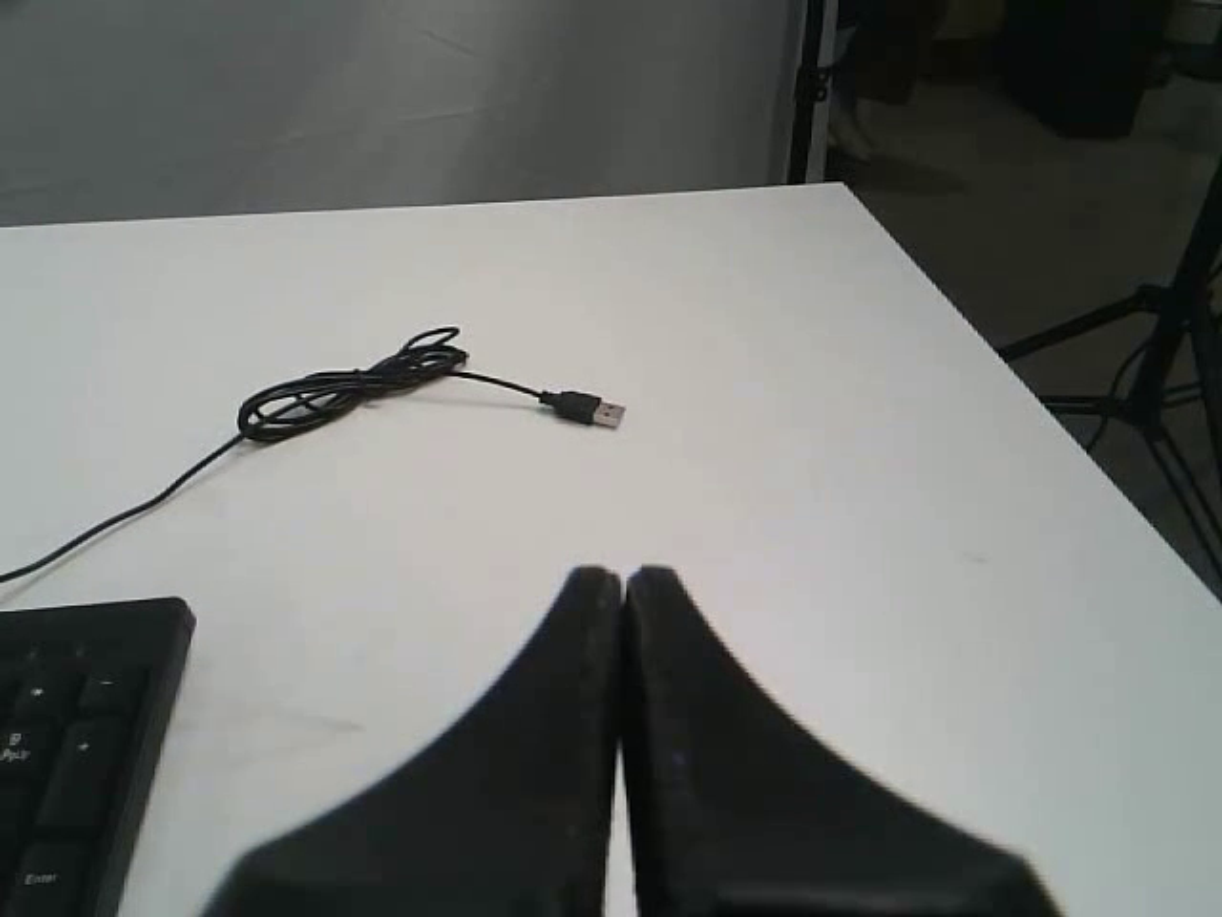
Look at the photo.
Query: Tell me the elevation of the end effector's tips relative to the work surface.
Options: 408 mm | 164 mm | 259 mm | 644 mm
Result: 164 mm
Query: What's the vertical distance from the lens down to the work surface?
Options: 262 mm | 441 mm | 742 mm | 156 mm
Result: 262 mm
